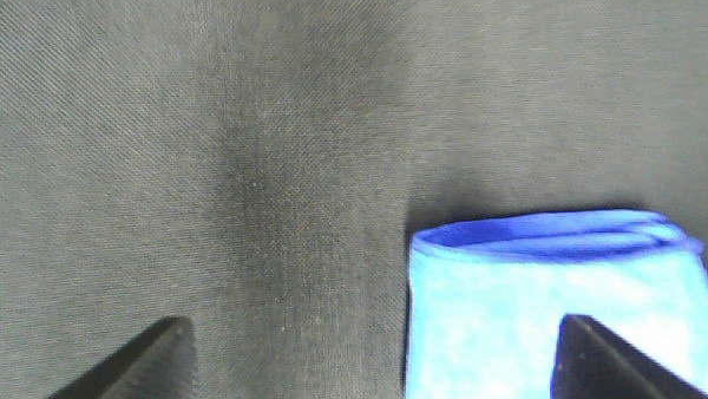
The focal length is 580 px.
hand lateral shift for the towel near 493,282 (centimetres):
6 to the right
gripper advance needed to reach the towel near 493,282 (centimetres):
16
